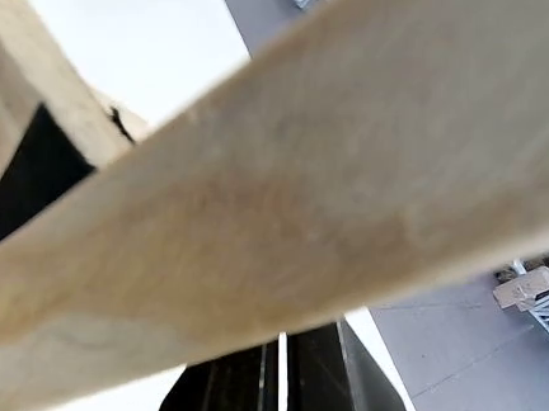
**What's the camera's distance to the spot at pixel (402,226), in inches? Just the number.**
1.7

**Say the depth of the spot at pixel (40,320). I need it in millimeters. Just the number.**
67

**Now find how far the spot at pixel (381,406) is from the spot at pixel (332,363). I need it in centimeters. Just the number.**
1.0

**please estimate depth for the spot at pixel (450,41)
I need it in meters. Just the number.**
0.040

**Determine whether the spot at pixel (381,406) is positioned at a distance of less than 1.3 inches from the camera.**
No

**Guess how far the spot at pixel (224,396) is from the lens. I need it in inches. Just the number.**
2.3

